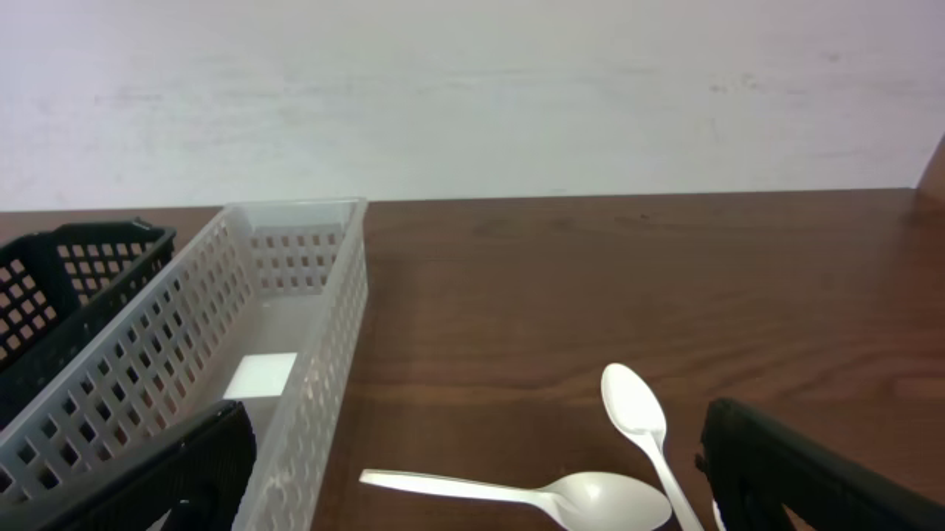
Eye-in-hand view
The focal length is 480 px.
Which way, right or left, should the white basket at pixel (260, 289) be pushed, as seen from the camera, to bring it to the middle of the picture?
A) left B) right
B
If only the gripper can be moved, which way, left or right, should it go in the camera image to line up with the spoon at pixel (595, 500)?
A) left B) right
B
